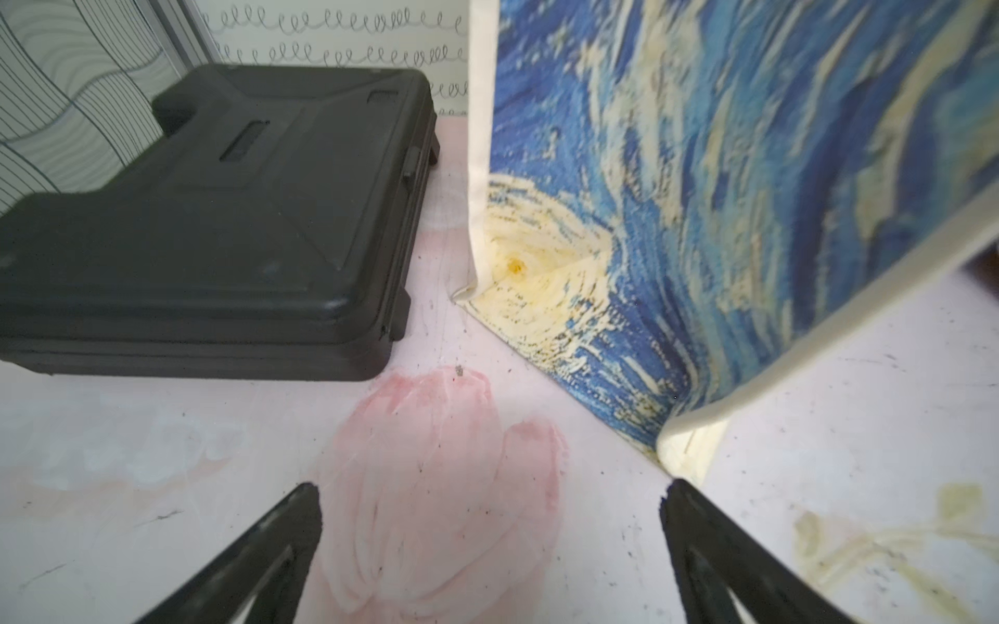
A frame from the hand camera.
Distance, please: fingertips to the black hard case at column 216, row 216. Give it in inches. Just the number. 6.7
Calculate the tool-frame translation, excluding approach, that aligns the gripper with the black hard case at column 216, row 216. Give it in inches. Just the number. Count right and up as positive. (-5.1, 1.9)
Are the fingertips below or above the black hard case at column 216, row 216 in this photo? below
